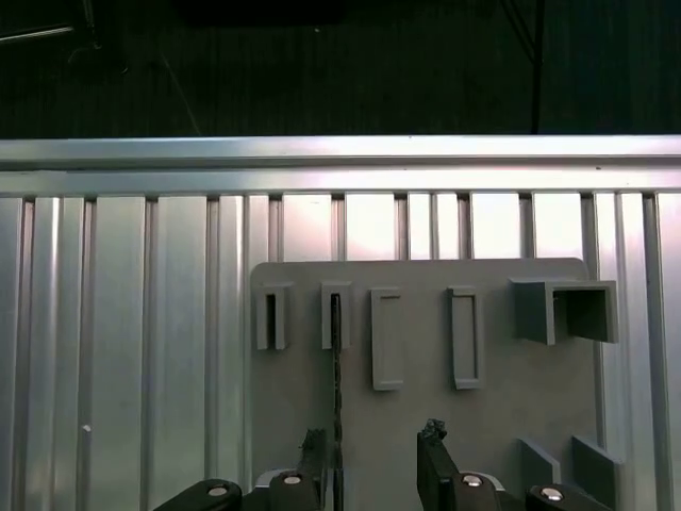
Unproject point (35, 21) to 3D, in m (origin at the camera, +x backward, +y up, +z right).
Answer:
(-1.066, 0.611, -0.774)

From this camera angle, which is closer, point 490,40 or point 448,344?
point 448,344

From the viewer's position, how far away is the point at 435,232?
0.27 m

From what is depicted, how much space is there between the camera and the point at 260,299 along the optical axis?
237 millimetres

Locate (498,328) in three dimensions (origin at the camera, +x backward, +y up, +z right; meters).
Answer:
(-0.257, -0.041, 0.097)

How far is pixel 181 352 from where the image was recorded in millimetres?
262

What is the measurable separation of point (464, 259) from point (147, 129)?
3.360 feet

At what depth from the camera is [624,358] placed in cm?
26.5

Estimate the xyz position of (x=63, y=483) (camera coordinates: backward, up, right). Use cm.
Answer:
(-25.8, -13.8, -17.0)

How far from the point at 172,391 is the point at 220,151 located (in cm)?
15.3

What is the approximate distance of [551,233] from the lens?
0.876ft

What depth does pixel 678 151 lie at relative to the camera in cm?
26.9

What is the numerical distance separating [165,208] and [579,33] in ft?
4.06

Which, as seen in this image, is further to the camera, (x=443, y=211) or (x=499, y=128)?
(x=499, y=128)

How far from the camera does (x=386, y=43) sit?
1.08 metres

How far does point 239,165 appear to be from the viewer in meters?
0.28

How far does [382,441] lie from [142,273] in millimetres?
181

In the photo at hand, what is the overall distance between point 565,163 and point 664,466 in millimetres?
200

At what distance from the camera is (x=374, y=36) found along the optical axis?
3.531 ft

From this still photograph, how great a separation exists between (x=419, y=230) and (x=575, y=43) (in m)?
1.14

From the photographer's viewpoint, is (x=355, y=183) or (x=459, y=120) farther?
(x=459, y=120)
